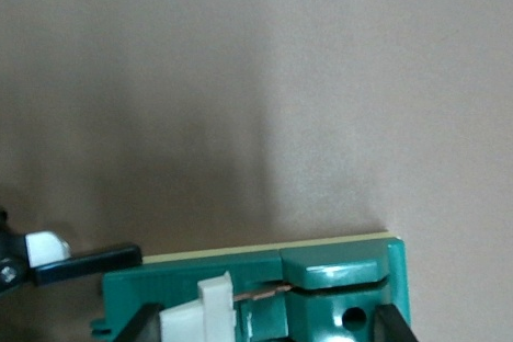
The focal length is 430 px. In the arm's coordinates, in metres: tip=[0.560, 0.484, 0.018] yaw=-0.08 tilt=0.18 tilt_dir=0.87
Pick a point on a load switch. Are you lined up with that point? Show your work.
Load switch: at (338, 317)
Going straight down, the gripper lands at: (268, 324)
Gap right in the image ≈ 0.024 m
Gap up in the image ≈ 0.007 m
Image right, in the arm's axes = (cos(yaw), sin(yaw)) = (cos(-0.08), sin(-0.08)) = (0.997, -0.080)
Image up, in the arm's axes = (-sin(yaw), cos(yaw)) = (0.080, 0.997)
Move = gap right * image right + gap up * image up = 0.024 * (0.997, -0.080) + 0.007 * (0.080, 0.997) = (0.024, 0.005) m
New position = tip + move = (0.560, 0.484) + (0.024, 0.005) = (0.584, 0.489) m
Length of the move = sqrt(0.024^2 + 0.005^2) = 0.025 m
Lined up (within 0.02 m)? 0.025 >= 0.02, so no
